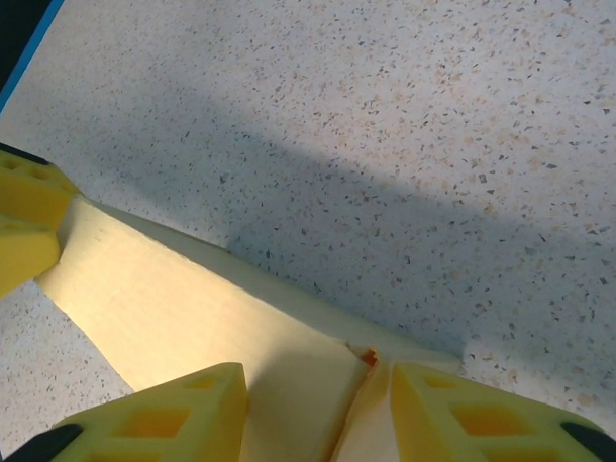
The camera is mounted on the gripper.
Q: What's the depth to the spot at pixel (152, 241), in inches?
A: 5.4 inches
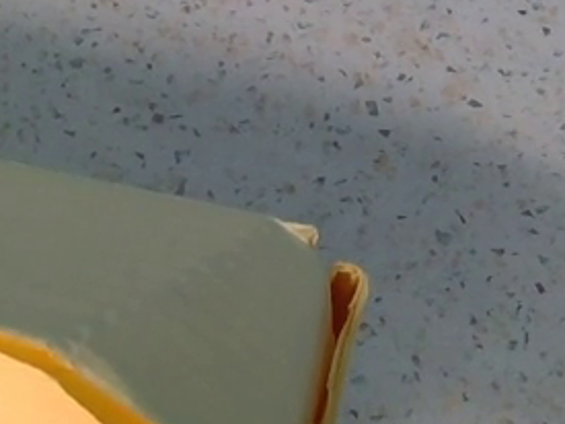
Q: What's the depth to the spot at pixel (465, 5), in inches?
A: 9.1 inches
